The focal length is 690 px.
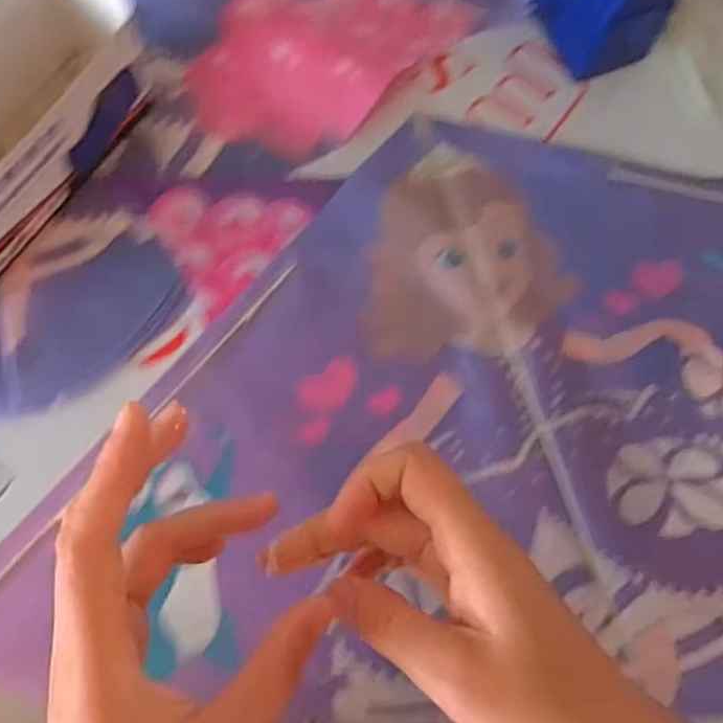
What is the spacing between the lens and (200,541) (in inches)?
10.19

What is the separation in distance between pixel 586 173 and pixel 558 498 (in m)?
0.253

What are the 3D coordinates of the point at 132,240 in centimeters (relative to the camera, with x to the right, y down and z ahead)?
(-17.3, -9.2, 50.7)

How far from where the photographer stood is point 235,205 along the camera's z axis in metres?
0.518

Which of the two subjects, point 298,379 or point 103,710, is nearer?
point 103,710

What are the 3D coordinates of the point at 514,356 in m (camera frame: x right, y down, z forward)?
(0.110, -0.005, 0.500)

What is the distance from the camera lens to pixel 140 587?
25.0 centimetres

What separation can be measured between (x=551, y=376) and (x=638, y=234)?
0.461 feet

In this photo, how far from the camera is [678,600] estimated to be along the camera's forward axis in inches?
18.30

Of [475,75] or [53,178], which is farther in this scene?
[475,75]

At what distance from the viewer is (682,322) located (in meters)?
0.518

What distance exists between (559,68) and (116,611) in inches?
20.90

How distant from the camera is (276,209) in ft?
1.702

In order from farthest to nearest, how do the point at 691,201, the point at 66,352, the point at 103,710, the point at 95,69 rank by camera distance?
1. the point at 691,201
2. the point at 66,352
3. the point at 95,69
4. the point at 103,710

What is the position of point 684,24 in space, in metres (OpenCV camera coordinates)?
(0.274, -0.287, 0.577)

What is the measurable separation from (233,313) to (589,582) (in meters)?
0.304

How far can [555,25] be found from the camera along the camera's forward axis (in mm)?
555

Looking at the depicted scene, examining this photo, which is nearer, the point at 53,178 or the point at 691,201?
the point at 53,178

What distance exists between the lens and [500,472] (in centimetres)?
47.6

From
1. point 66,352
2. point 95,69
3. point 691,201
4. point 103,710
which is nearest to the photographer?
point 103,710

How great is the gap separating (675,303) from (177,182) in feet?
1.287

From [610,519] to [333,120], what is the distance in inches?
14.01

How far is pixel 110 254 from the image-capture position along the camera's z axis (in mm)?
501
